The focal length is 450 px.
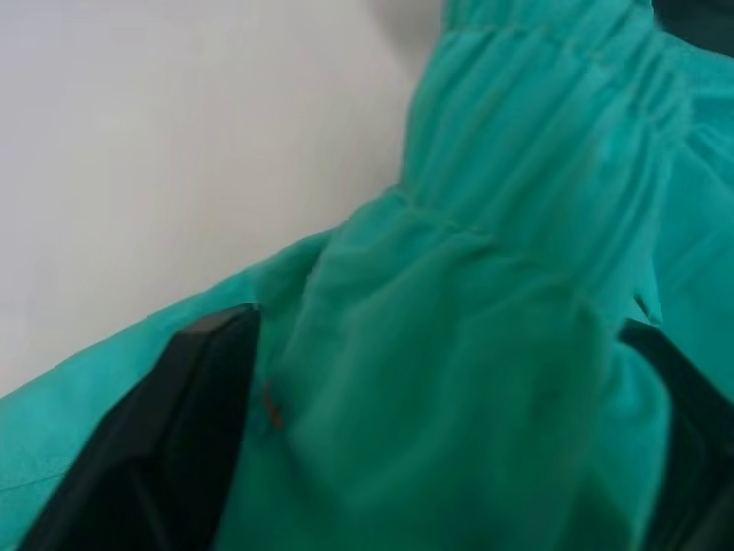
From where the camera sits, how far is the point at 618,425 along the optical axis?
0.234 ft

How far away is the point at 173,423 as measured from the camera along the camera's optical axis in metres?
0.063

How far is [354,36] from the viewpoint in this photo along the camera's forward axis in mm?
258

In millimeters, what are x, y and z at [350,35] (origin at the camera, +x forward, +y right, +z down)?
(259, -9, -142)

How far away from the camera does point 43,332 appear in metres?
0.211

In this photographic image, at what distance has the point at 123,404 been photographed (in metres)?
0.066

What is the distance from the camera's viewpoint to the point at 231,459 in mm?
77

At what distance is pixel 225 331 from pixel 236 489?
2.8 centimetres

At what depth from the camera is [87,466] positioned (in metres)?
0.061

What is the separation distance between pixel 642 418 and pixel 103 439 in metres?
0.080

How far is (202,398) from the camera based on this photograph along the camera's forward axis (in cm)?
6.9

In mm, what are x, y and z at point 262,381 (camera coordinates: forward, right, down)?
(88, -20, 20)

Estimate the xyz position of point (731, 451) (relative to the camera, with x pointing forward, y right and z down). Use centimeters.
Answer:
(6.1, 5.0, 2.3)

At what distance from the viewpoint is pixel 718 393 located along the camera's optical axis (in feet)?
0.220
